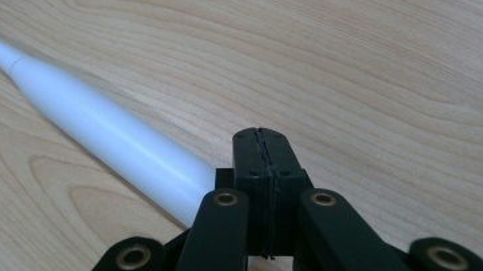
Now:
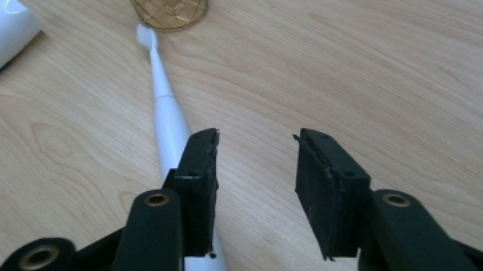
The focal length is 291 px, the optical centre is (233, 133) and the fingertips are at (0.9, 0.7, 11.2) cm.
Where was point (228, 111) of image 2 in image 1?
[173, 44]
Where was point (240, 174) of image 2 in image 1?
[190, 118]
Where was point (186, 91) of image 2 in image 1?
[118, 26]
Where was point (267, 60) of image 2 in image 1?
out of view
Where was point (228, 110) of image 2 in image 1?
[173, 42]
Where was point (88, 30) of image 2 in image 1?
out of view
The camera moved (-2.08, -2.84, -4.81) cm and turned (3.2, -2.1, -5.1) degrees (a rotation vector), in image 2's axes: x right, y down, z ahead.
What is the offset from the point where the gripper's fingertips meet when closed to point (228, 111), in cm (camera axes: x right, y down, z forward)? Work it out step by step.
Same point in image 1: (173, 44)
Lens distortion: small
With the camera's turn undone = (173, 44) rotated by (-3.2, 2.1, 5.1) degrees = (192, 58)
Disparity in y = 58 - 111 = -53 px
Pixels from centre = 58 - 133 = -75 px
Depth = (focal length × move down - pixels from centre × move ahead) / disparity = (291 × (-2.84) - (-75) × (-4.81)) / (-53) = (-826.44 - 360.75) / (-53) = -1187.19 / (-53) = 22.4 cm
Right of the camera = (x - centre x) × depth / focal length = (228 - 233) × 22.4 / 291 = -0.4 cm
Down from the camera = (y - centre y) × depth / focal length = (111 - 133) × 22.4 / 291 = -1.7 cm
Offset = (right, down, depth) - fingertips = (-0.4, -1.7, 22.4) - (0.9, 0.7, 11.2) = (-1.3, -2.4, 11.2) cm
Between the fingers? no
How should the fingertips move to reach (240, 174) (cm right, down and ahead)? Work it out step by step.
Same point in image 1: (190, 118)
Lens distortion: small
With the camera's turn undone = (190, 118) rotated by (-3.2, 2.1, 5.1) degrees = (202, 131)
Disparity in y = 131 - 174 = -43 px
Pixels from centre = 131 - 133 = -2 px
Depth = (focal length × move down - pixels from centre × move ahead) / disparity = (291 × (-2.84) - (-2) × (-4.81)) / (-43) = (-826.44 - 9.62) / (-43) = -836.06 / (-43) = 19.4 cm
Right of the camera = (x - centre x) × depth / focal length = (240 - 233) × 19.4 / 291 = 0.5 cm
Down from the camera = (y - centre y) × depth / focal length = (174 - 133) × 19.4 / 291 = 2.7 cm
Offset = (right, down, depth) - fingertips = (0.5, 2.7, 19.4) - (0.9, 0.7, 11.2) = (-0.4, 2.0, 8.2) cm
Between the fingers? no
